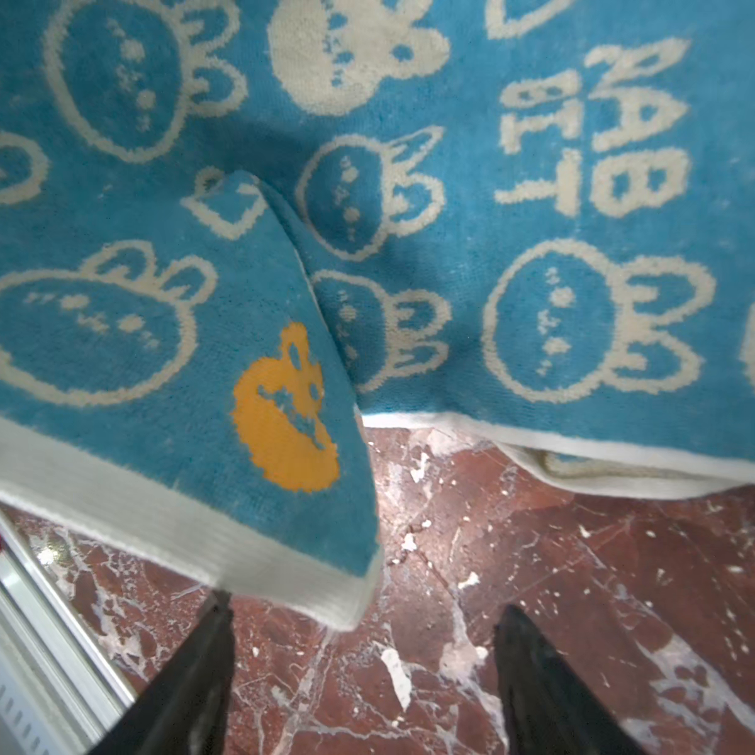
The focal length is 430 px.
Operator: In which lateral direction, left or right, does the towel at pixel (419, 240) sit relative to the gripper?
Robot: right
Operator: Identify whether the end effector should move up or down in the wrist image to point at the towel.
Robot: up
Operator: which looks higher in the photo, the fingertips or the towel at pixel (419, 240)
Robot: the towel at pixel (419, 240)
